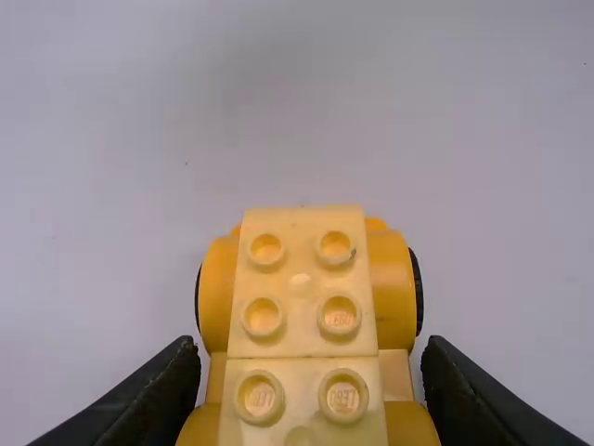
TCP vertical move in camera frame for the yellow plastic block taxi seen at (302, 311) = up
